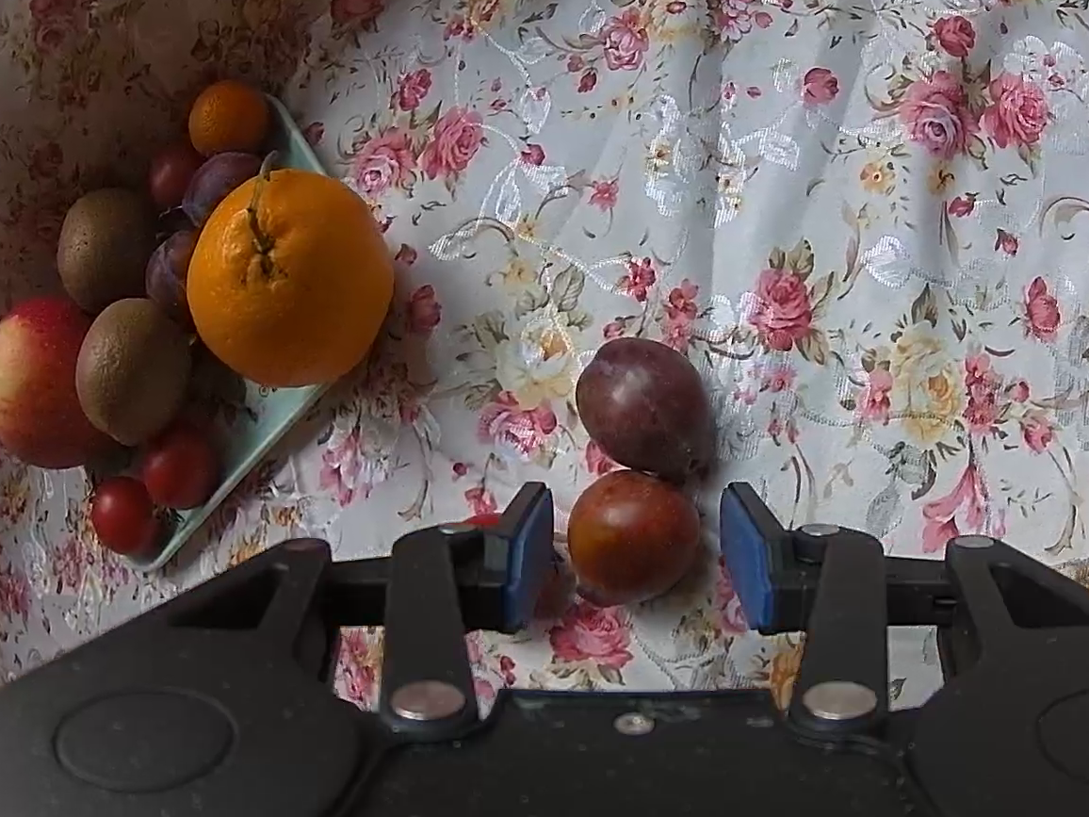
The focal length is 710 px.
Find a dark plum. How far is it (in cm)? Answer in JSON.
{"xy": [642, 400], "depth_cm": 18.0}
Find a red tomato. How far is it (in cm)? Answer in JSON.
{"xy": [182, 467], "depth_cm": 21.5}
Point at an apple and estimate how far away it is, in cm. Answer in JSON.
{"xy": [40, 425], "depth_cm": 19.7}
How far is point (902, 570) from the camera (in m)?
0.090
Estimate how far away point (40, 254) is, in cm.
23.5
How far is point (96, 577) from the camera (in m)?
0.245
